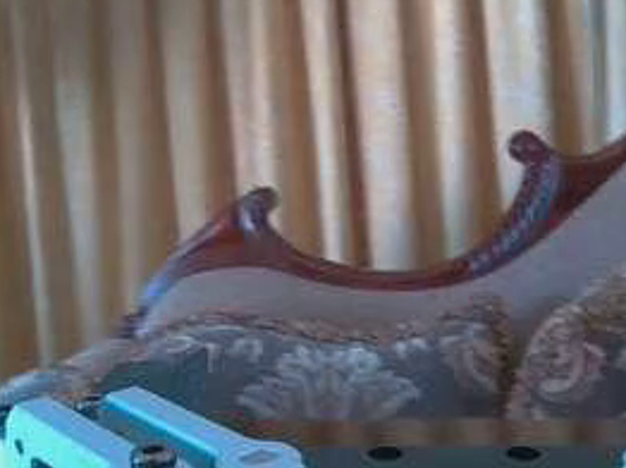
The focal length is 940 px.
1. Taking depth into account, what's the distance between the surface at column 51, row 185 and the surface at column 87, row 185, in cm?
About 10.5 cm, straight-line.
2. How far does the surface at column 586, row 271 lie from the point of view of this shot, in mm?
1727 mm, roughly.
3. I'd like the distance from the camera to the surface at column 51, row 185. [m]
It's about 2.706 m away.
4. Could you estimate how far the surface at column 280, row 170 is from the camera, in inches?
The depth is 98.6 in.
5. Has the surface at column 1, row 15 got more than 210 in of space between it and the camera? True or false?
false
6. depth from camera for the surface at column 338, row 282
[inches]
The camera is 75.6 in from the surface at column 338, row 282.
